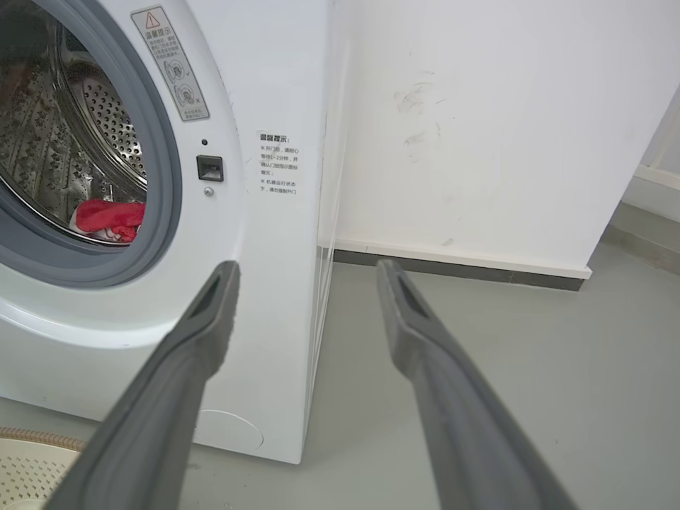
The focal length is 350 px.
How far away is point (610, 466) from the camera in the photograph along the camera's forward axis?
60.4cm

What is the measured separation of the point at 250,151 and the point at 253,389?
30.6 cm

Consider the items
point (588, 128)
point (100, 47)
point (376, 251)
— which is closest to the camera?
point (100, 47)

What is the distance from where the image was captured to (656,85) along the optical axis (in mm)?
715

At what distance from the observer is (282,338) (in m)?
0.377

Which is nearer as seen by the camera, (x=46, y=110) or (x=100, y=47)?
(x=100, y=47)

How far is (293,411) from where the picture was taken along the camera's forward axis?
0.455m

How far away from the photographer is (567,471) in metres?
0.591

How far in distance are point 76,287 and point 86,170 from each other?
0.338 metres

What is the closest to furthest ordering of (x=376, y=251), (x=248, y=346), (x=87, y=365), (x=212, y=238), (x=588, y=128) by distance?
1. (x=212, y=238)
2. (x=248, y=346)
3. (x=87, y=365)
4. (x=588, y=128)
5. (x=376, y=251)

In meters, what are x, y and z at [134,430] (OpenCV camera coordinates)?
(-0.036, 0.031, 0.057)

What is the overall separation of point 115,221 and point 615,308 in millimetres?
1159

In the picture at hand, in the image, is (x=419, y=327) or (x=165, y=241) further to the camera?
(x=165, y=241)

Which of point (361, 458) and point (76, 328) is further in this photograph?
point (361, 458)

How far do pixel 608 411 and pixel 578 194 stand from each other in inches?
18.48

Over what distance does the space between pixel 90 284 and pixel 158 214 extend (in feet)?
0.502

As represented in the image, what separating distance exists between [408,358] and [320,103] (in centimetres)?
20.5

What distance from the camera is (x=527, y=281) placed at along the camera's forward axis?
1.000 m

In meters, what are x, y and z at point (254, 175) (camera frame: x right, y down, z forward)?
(-0.068, -0.064, 0.273)

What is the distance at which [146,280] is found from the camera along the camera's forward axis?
376 millimetres

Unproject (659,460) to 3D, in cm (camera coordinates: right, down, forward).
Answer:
(54.5, 35.1, 61.9)

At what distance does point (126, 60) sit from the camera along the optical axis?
0.816 feet

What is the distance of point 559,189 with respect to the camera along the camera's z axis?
0.856 m
